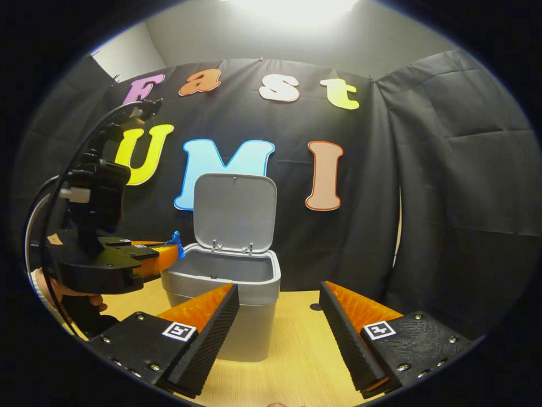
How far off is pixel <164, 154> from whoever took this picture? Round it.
~0.59 meters

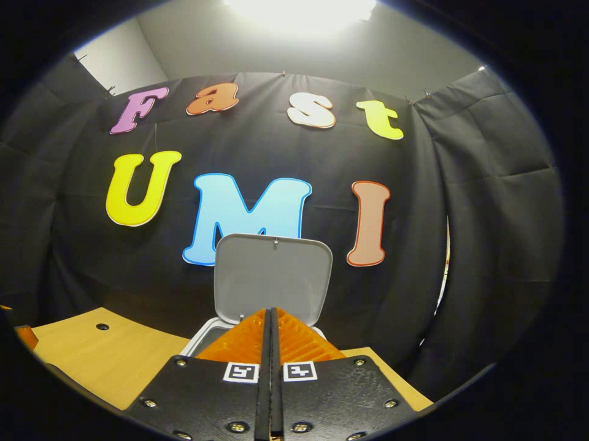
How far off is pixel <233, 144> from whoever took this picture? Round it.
~0.56 meters

